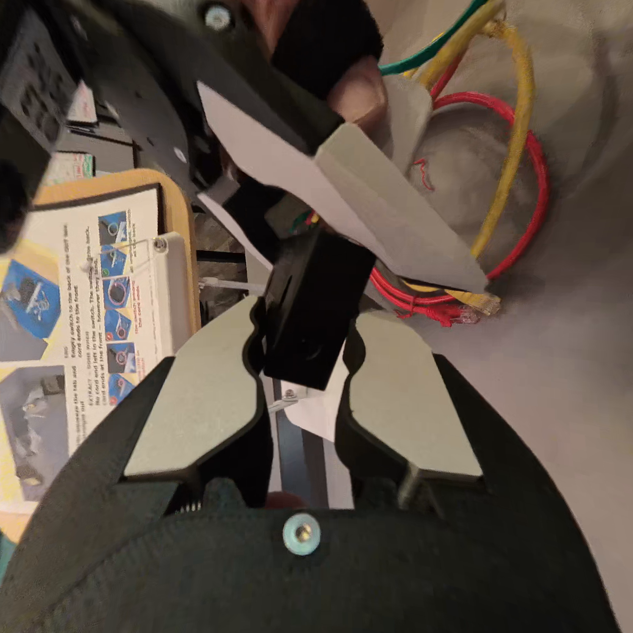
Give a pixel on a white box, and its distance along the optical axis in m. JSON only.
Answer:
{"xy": [176, 281], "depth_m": 0.242}

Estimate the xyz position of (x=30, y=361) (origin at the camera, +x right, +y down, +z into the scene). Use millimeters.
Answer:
(-269, 43, 276)

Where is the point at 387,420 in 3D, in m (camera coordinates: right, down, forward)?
(0.017, 0.025, 0.072)

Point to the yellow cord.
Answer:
(519, 135)

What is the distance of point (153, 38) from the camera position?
0.268ft

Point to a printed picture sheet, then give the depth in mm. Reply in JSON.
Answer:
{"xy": [58, 293], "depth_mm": 273}

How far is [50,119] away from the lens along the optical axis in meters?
0.108

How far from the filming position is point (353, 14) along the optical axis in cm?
8.8

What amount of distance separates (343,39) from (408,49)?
224 millimetres

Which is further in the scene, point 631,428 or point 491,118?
point 491,118

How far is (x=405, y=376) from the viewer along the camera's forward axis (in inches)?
3.34

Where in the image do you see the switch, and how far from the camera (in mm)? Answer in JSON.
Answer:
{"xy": [311, 312], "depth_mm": 106}

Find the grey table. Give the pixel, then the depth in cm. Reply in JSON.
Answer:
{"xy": [570, 431], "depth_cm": 18.1}

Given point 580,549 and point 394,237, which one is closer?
point 580,549

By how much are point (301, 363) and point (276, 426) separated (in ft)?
1.318

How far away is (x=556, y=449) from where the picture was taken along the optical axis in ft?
0.614

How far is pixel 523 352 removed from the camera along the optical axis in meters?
0.199

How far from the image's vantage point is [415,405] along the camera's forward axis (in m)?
0.076

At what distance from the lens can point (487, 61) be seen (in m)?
0.207

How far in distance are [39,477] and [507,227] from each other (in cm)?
44.1

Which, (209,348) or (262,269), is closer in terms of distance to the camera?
(209,348)

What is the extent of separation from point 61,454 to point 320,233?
33.0 centimetres
